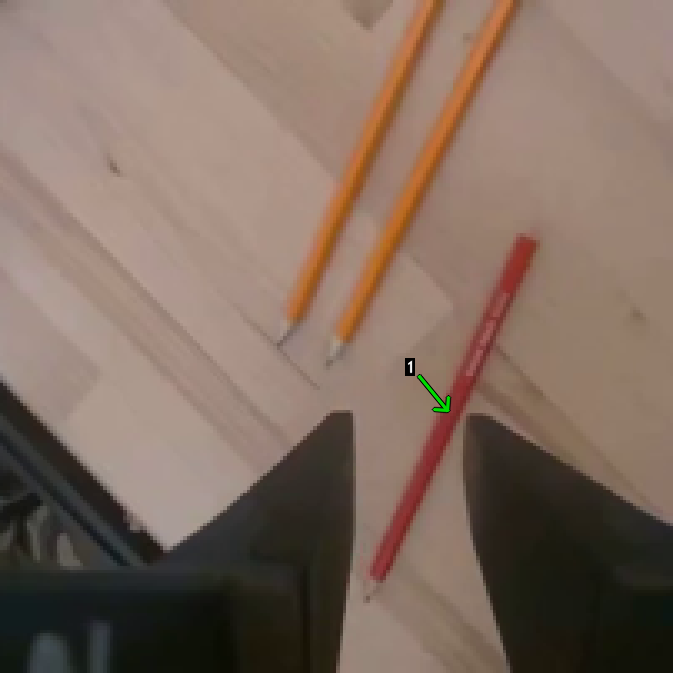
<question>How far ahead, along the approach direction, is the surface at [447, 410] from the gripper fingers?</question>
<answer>12 centimetres</answer>
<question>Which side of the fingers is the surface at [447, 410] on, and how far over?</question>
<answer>2 centimetres right</answer>
